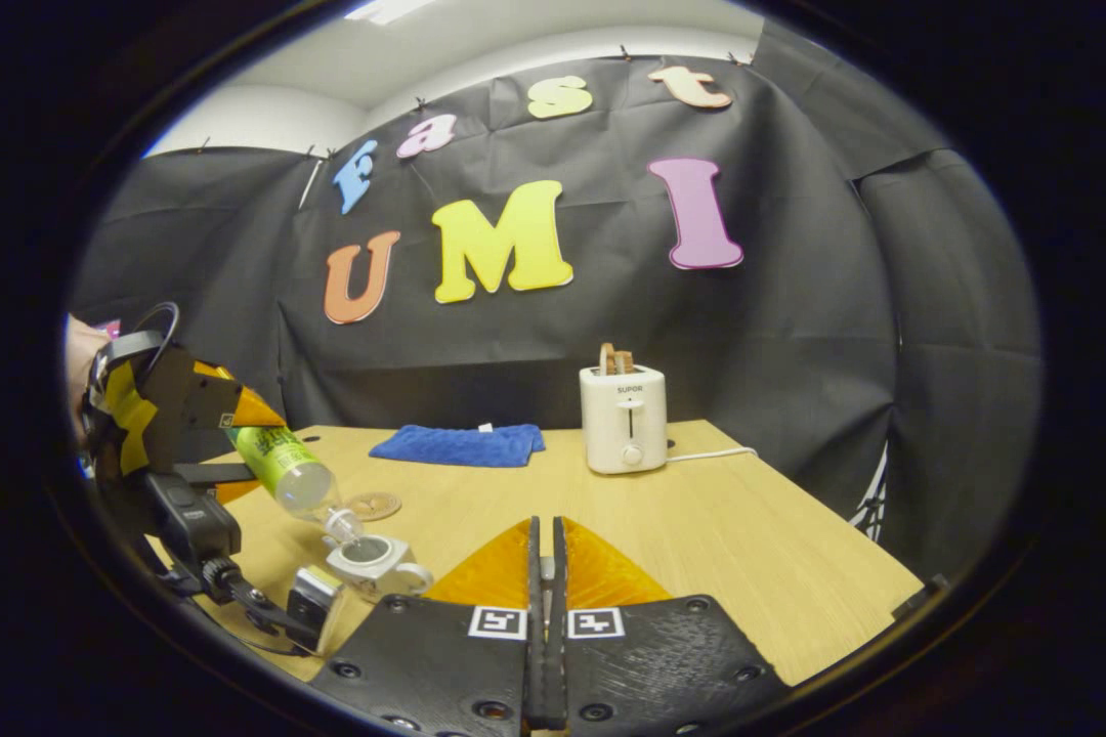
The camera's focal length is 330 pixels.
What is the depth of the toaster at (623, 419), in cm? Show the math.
Physical span ~ 12.5 cm
Opposite edges: (581, 421), (666, 417)
Span in pixels = sqrt((666 - 581)**2 + (421 - 417)**2) = 85 px
Depth = focal length * physical span / span in pixels = 330 * 12.5 / 85 = 48.5 cm
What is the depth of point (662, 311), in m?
0.62
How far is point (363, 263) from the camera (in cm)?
83.0
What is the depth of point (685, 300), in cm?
59.9
